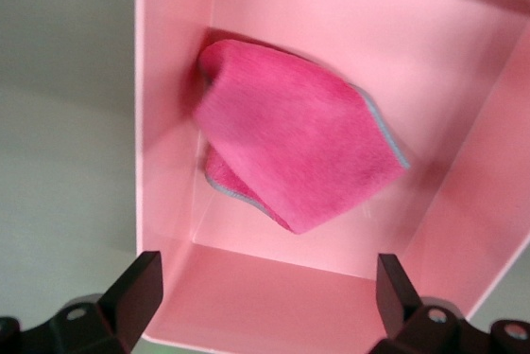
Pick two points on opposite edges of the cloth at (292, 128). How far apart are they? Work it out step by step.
Physical size: about 16.2 cm
Opposite edges: (242, 40), (341, 213)
Size in the image = sqrt((341 - 242)^2 + (213 - 40)^2) = 199 px
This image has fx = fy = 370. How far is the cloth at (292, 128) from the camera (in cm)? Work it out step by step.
Depth = focal length * physical size / size in the image = 370 * 16.2 / 199 = 30.1 cm
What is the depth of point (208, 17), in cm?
26.2
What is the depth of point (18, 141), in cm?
33.4
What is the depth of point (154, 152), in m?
0.227
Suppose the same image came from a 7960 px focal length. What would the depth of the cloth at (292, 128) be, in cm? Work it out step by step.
Depth = focal length * physical size / size in the image = 7960 * 16.2 / 199 = 648.0 cm
